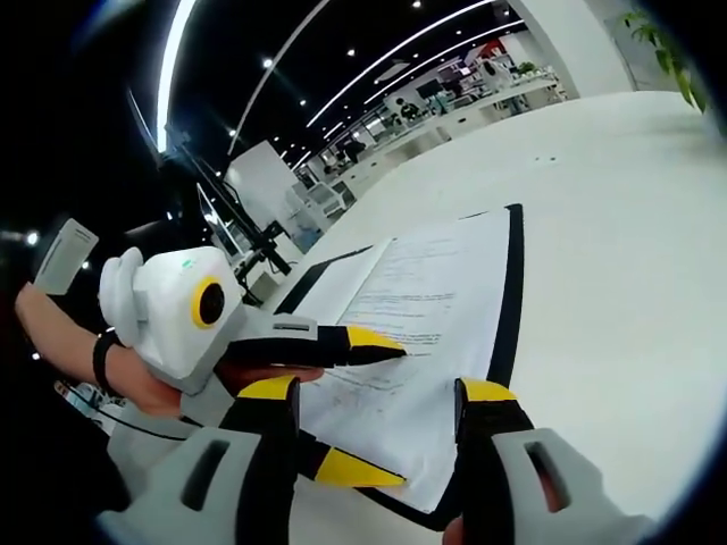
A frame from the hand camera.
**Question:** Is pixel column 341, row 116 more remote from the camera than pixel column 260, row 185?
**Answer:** Yes.

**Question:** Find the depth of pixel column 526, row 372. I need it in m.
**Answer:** 0.12m.

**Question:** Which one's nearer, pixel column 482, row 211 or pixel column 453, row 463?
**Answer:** Pixel column 453, row 463.

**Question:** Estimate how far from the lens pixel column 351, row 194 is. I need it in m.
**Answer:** 3.25m.

